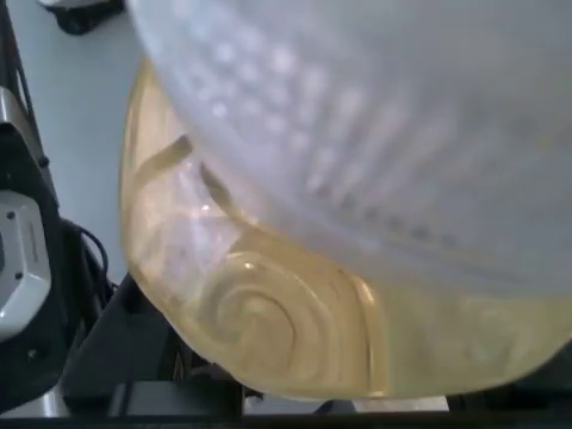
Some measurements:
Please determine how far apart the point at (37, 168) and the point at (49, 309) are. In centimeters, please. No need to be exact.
about 13 cm
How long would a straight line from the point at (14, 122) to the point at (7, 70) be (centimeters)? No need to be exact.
about 7 cm
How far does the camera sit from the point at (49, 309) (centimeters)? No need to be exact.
about 31 cm
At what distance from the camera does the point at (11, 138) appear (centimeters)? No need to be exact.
about 35 cm
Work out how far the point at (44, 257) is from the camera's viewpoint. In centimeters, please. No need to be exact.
about 31 cm
